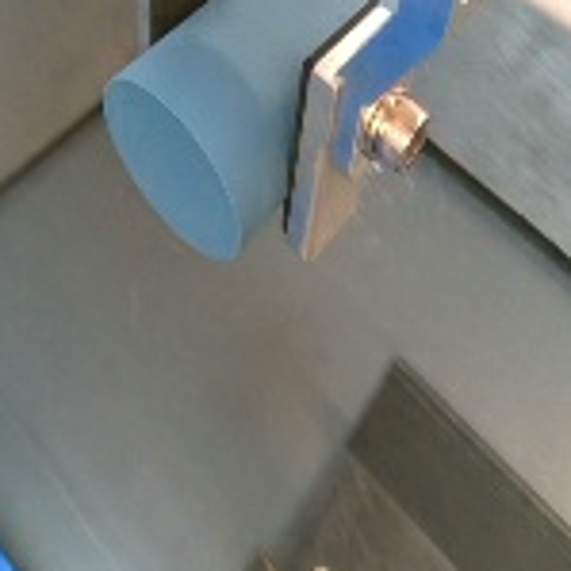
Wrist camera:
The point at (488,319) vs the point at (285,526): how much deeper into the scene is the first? Close to 61 mm.
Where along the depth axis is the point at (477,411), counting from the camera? Estimated at 309 mm.
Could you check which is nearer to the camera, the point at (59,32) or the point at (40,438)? The point at (40,438).
